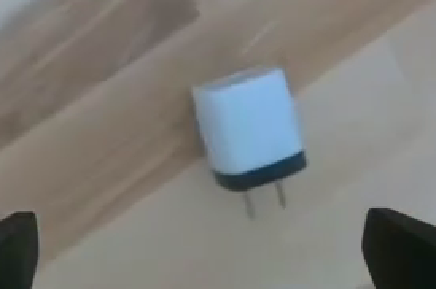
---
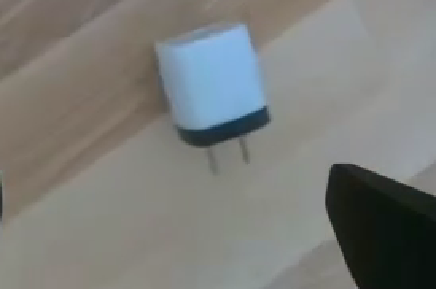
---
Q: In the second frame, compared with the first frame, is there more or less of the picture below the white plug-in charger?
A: More.
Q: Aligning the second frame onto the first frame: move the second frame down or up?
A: Down.
